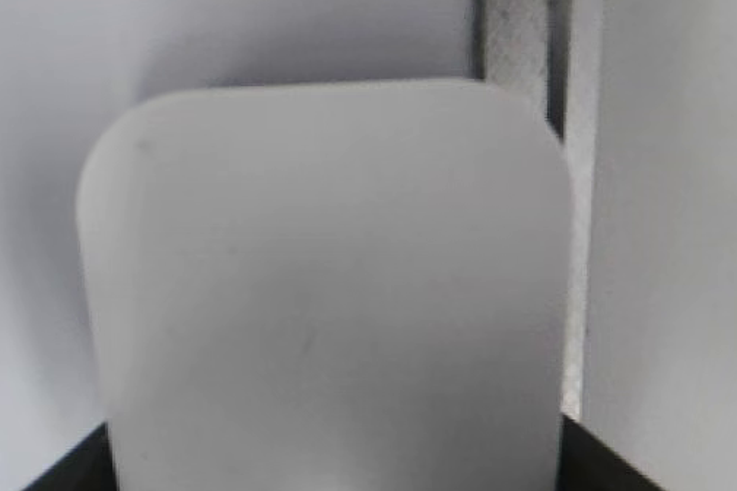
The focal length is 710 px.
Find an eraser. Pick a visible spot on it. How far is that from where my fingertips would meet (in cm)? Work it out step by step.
Where the fingertips would meet: pixel (330, 458), depth: about 12.1 cm
Eraser: pixel (321, 320), depth: about 9.1 cm
Forward = object depth - fingertip depth = 9.1 - 12.1 = -3.0 cm
Right of the fingertips: about -0.1 cm
Down from the fingertips: about -2.4 cm
Total distance = sqrt(forward^2 + right^2 + down^2) = sqrt((-3.0)^2 + (-0.1)^2 + (-2.4)^2) = 3.8 cm
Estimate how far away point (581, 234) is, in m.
0.12
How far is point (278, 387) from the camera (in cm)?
9.4
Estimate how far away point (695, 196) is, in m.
0.13
